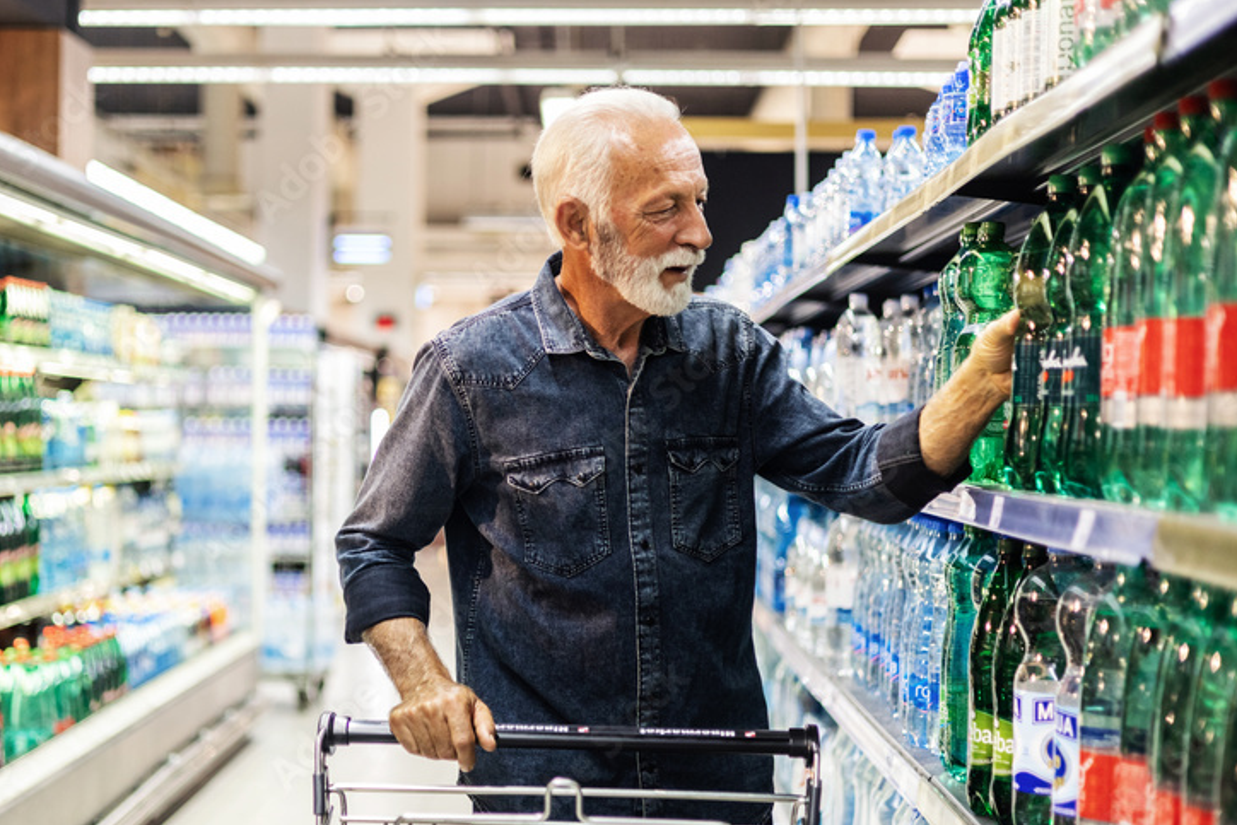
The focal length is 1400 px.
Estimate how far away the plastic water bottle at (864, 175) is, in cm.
336.7
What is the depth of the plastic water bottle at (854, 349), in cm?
319.1
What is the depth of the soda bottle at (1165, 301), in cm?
136.2
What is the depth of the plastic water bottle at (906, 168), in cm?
336.5
